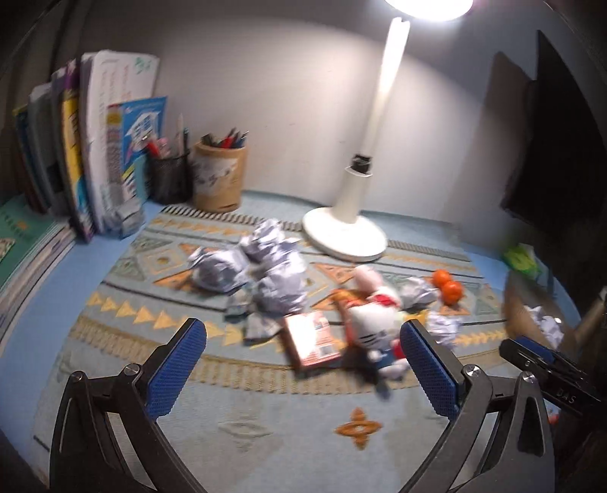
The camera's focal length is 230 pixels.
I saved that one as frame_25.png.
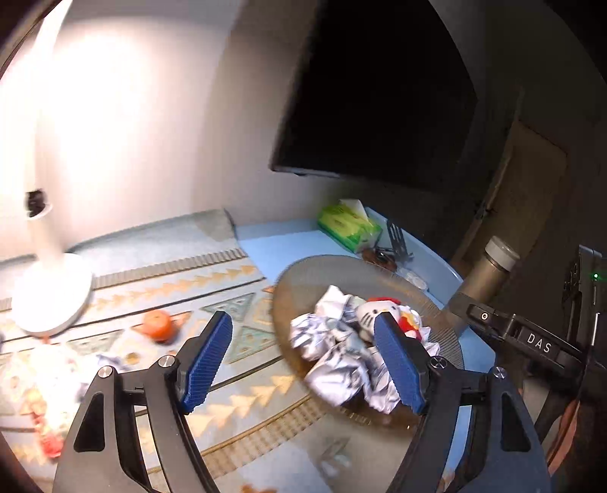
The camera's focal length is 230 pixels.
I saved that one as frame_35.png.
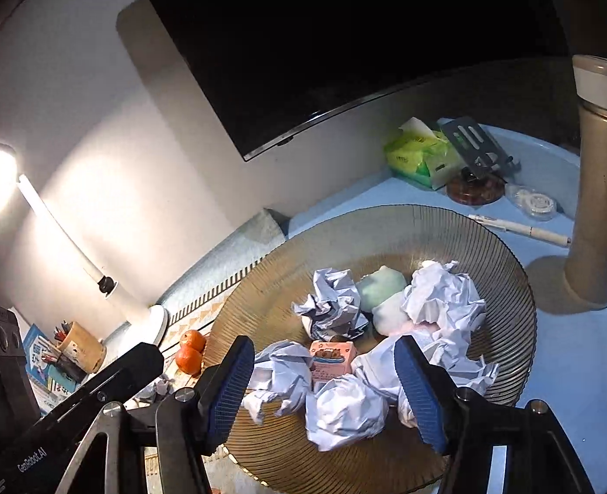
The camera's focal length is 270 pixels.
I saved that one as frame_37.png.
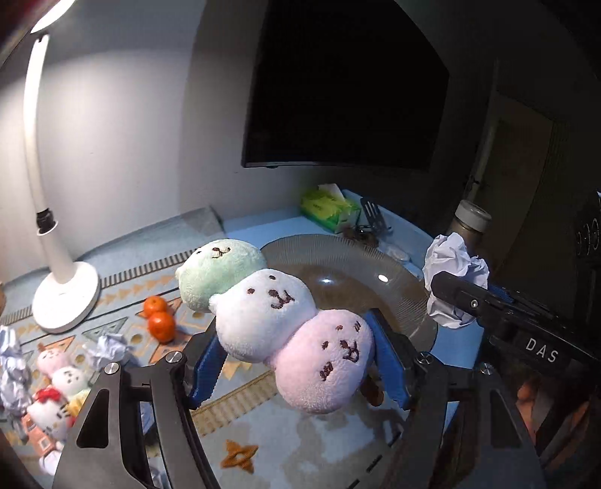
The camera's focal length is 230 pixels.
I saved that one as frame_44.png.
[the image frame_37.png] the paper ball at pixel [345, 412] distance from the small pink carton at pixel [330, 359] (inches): 2.4
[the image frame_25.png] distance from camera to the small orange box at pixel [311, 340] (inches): 8.5
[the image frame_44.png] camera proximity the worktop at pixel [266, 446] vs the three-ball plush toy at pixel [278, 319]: three-ball plush toy
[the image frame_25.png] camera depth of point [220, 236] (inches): 14.0
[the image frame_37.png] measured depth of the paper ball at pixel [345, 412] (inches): 5.7
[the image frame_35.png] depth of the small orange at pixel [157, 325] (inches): 8.5
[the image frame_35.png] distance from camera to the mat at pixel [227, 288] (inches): 13.2
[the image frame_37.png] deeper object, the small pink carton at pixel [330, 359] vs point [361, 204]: point [361, 204]
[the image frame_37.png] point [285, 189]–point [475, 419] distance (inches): 18.9
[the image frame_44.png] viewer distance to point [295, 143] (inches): 16.2
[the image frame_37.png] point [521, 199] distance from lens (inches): 10.4
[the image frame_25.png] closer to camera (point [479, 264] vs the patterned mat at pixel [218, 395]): patterned mat at pixel [218, 395]
